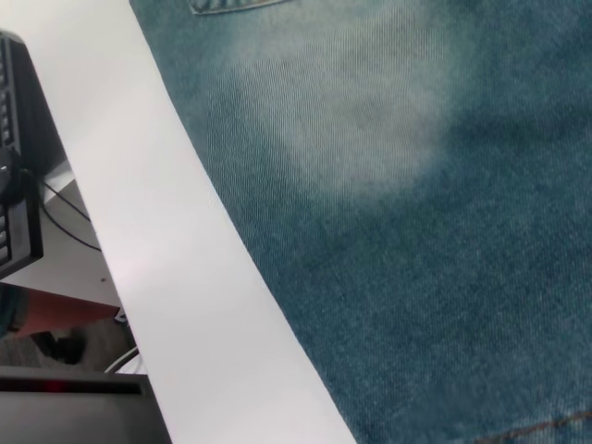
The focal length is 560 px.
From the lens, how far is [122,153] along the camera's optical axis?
12.34 inches

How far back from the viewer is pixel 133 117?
317mm

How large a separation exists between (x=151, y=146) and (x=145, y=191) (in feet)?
0.085

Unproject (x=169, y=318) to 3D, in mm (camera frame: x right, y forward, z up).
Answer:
(-63, 268, -46)

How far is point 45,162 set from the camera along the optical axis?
2.142 ft

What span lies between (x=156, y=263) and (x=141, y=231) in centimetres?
2.1

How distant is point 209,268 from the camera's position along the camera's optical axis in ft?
0.871

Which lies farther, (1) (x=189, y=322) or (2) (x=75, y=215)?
(2) (x=75, y=215)

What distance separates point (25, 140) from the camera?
0.641m

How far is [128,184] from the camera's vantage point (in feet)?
1.001

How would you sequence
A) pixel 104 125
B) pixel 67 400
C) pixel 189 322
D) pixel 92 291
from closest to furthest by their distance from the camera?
1. pixel 189 322
2. pixel 104 125
3. pixel 67 400
4. pixel 92 291

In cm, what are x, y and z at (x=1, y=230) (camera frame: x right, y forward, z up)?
(-32.9, 61.9, -0.8)

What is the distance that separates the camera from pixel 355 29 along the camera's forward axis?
262mm

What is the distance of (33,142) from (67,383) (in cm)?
27.3

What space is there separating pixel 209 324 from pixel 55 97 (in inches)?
7.68

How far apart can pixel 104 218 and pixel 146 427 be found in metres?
0.420

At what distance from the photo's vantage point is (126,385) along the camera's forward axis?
0.689 metres

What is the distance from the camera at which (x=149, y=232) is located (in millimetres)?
289

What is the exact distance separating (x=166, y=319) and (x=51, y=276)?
1.802 ft

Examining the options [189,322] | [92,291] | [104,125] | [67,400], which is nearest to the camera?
[189,322]

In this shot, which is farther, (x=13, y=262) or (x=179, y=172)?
(x=13, y=262)

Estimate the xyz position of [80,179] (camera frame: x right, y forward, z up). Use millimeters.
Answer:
(-126, 322, 25)

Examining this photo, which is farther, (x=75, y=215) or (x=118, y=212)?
(x=75, y=215)
